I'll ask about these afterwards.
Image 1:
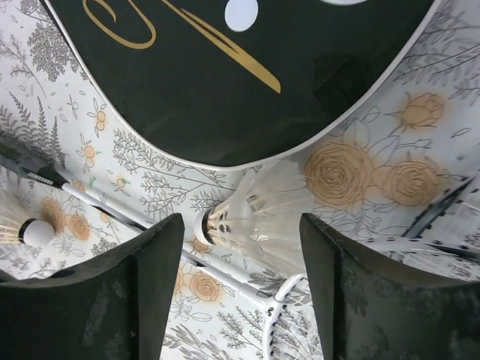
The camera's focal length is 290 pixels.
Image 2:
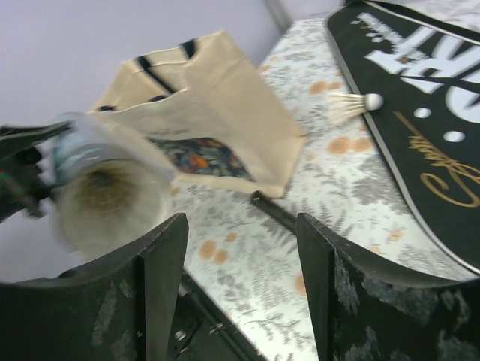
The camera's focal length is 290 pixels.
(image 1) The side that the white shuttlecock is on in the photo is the left.
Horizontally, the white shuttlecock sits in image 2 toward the right.
